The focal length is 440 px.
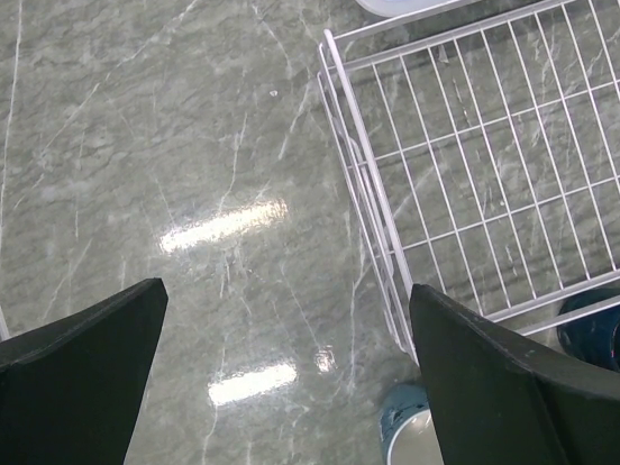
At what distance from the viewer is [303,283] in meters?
0.440

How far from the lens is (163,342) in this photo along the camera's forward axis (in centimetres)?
43.3

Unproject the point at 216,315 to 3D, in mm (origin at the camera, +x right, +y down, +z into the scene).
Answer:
(-94, 82, 436)

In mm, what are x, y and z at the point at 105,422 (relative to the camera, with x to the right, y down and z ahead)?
(-50, 46, 105)

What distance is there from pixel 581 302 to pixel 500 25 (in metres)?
0.290

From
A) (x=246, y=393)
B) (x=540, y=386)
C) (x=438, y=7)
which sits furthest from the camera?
(x=246, y=393)

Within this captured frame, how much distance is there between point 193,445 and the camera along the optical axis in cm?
43.1

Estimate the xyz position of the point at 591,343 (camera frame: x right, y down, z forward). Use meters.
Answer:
(0.249, 0.098, 0.387)

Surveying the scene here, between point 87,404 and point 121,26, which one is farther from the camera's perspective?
point 121,26

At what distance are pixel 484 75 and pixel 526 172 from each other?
107 mm

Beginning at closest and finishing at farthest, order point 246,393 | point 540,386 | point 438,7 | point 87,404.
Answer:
1. point 540,386
2. point 87,404
3. point 438,7
4. point 246,393

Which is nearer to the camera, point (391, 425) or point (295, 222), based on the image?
point (391, 425)

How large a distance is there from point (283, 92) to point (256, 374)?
284 millimetres

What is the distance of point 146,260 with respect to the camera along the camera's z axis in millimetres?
435

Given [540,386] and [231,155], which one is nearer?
[540,386]

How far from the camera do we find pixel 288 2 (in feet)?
1.470

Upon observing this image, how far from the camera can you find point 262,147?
0.443 m

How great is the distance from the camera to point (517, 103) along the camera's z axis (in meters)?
0.451

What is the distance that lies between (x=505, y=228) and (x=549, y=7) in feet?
0.748

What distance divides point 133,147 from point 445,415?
411mm

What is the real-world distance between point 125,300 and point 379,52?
1.326 feet

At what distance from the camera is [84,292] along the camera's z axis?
432 mm

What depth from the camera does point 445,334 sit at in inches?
4.41
